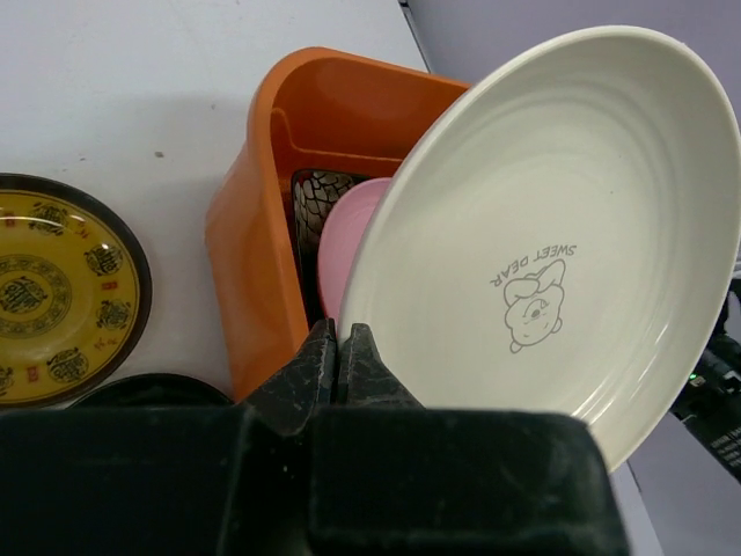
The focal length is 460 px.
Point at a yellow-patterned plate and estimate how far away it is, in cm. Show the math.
Position in the image: (75, 283)
Edges: (75, 189), (75, 394)
Apparent size = 394 − 189 = 205 px
True size ≈ 13.8 cm
Depth = focal length × true size ÷ apparent size = 460 × 13.8 ÷ 205 = 31.0 cm
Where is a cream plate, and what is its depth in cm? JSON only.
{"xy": [544, 261], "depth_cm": 18.4}
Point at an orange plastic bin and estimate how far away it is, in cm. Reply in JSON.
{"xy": [330, 109], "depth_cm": 33.0}
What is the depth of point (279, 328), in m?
0.231
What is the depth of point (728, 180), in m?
0.183
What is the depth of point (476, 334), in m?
0.180
